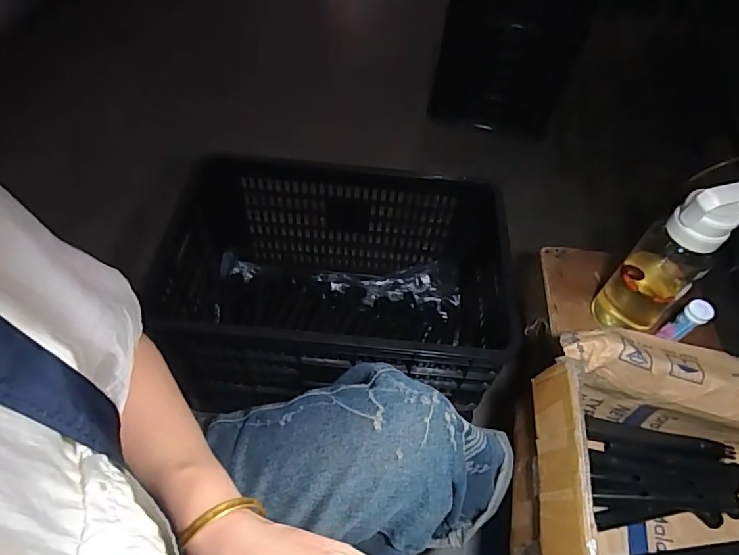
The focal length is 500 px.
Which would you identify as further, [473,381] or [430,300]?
[430,300]

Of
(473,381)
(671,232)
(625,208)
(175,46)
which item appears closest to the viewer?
(671,232)

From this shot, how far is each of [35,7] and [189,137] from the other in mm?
628

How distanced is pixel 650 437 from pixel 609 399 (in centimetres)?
7.5

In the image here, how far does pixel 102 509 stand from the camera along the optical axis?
0.780ft

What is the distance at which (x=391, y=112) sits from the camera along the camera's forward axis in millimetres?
1560

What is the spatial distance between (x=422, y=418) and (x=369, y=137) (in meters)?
1.309

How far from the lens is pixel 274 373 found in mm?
779

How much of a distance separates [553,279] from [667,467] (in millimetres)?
326

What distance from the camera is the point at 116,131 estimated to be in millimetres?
1804

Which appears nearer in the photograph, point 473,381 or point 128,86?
point 473,381

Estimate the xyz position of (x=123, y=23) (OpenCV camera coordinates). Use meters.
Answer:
(-0.813, -0.839, 1.640)

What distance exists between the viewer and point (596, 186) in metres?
1.499

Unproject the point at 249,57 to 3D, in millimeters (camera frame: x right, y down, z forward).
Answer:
(-416, -762, 1720)

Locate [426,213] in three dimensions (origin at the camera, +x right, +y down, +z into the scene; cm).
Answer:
(10.7, -12.1, 93.7)

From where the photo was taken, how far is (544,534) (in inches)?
21.34

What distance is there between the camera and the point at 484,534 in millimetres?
788

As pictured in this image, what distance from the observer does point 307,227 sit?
0.998 m

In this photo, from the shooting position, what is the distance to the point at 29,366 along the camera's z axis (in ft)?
0.760

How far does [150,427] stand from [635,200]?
1.544m

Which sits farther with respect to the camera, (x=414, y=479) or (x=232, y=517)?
(x=414, y=479)

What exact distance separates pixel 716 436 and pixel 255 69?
1.629m

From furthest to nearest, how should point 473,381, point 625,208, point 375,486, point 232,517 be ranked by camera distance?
1. point 625,208
2. point 473,381
3. point 375,486
4. point 232,517
